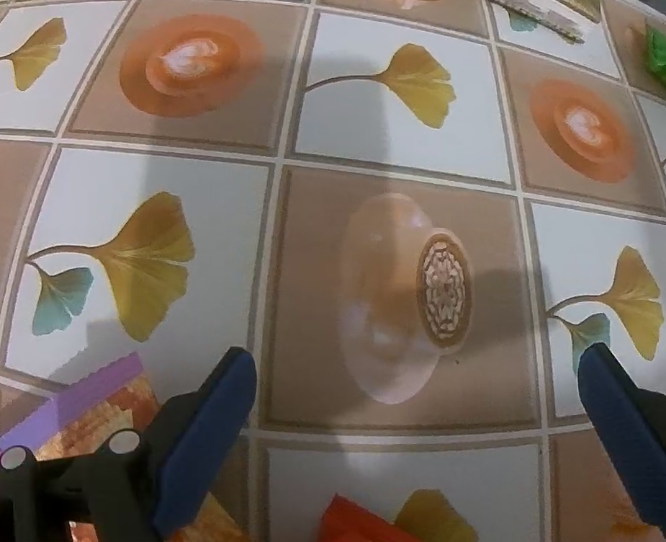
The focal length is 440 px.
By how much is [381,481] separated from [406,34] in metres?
0.197

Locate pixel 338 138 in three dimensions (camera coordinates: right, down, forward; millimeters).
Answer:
(1, -52, 169)

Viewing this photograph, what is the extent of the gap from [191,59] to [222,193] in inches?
2.83

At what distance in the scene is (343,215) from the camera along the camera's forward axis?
15.8cm

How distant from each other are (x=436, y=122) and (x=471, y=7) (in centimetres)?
10.0

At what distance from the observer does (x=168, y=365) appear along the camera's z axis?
0.133 m

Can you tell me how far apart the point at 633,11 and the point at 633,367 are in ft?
0.920

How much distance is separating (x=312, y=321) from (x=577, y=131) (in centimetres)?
16.1

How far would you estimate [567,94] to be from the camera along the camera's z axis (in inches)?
7.84

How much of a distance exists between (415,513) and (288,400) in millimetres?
54

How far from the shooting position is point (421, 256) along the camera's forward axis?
156 mm

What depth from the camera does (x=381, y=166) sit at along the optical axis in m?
0.167

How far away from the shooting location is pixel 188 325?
0.454ft

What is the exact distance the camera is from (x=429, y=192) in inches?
6.53

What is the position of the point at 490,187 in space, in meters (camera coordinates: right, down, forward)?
(0.064, -0.034, 0.170)

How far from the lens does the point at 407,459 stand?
0.430 feet

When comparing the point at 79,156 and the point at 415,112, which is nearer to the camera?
the point at 79,156

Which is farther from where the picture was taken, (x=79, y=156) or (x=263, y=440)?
(x=79, y=156)

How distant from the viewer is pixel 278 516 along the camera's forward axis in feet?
0.397

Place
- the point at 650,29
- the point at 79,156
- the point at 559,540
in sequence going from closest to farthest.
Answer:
the point at 559,540 < the point at 79,156 < the point at 650,29

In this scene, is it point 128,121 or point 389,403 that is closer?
point 389,403

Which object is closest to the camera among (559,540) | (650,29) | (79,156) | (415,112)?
(559,540)

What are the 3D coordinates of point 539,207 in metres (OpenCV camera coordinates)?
(0.086, -0.026, 0.170)
